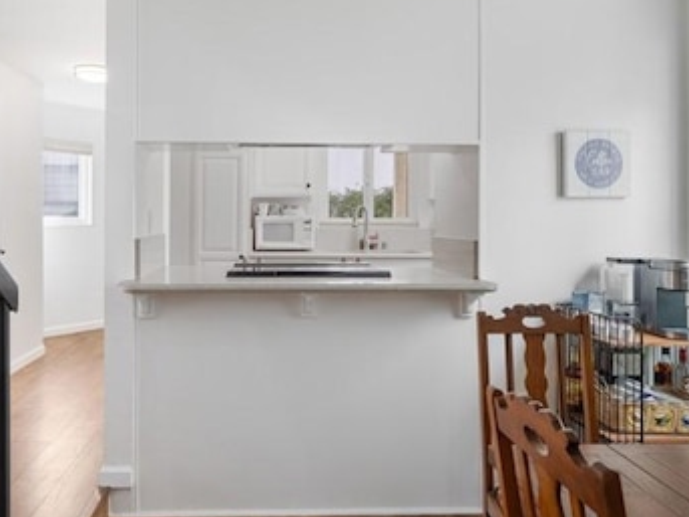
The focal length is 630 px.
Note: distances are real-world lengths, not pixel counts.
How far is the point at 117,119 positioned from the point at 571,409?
7.76 feet

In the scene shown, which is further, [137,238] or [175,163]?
[175,163]

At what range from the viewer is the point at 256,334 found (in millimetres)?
2878

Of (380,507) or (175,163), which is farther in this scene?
(175,163)

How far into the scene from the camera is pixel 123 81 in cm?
272

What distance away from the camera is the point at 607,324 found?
9.15ft

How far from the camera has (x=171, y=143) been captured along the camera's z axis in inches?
109

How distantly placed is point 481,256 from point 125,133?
1.73m

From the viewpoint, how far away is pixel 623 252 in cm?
310

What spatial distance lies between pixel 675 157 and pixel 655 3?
29.2 inches

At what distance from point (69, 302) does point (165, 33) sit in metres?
4.57

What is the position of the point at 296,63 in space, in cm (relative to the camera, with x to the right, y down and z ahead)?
(-23, -90, 284)

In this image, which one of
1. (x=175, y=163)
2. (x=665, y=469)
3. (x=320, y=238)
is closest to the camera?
(x=665, y=469)

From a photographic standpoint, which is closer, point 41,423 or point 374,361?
point 374,361

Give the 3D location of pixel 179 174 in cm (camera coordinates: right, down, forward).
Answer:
(-97, -50, 359)

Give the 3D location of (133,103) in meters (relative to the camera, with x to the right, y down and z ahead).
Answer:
(-0.95, -0.70, 2.73)

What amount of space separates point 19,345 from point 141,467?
281 centimetres

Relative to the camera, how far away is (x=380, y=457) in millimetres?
2968

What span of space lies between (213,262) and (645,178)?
2318 millimetres

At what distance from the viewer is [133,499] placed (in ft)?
9.26

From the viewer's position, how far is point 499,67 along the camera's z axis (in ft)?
9.76

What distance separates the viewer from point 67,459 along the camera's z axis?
10.7 feet

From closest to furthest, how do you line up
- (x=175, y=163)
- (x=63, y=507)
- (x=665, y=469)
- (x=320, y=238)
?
(x=665, y=469)
(x=63, y=507)
(x=175, y=163)
(x=320, y=238)
